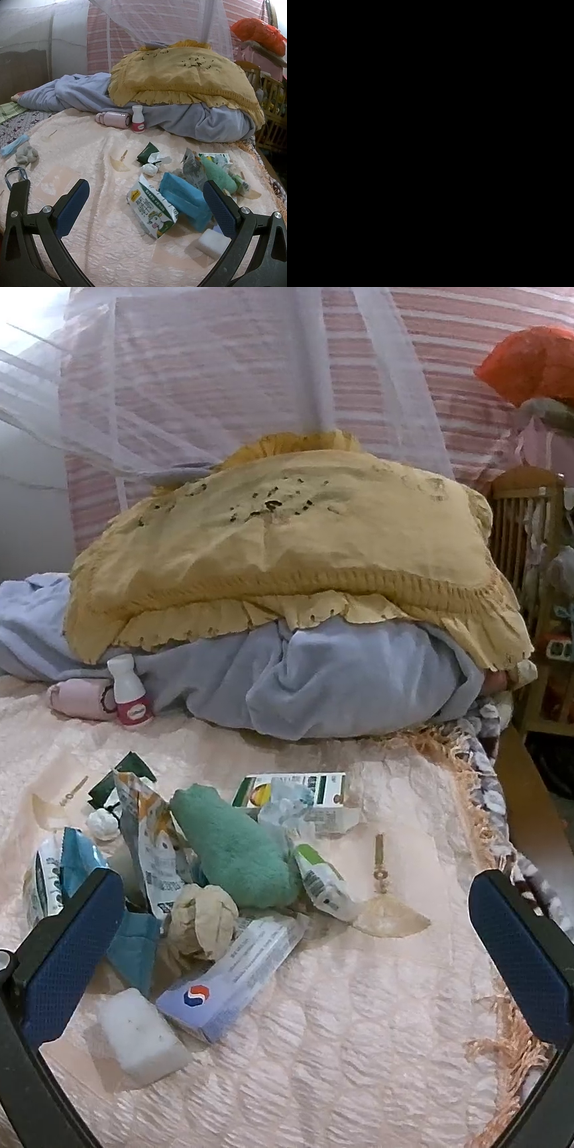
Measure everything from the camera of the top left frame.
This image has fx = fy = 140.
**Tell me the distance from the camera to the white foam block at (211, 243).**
17.0cm

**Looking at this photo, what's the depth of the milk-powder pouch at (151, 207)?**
22.8cm

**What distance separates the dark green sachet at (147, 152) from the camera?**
40.3cm

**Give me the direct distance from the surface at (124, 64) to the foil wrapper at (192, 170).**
52.2cm

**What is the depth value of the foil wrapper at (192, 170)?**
25.9cm

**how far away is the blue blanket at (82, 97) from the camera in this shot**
62.4cm

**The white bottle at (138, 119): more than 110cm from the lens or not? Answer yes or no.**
no

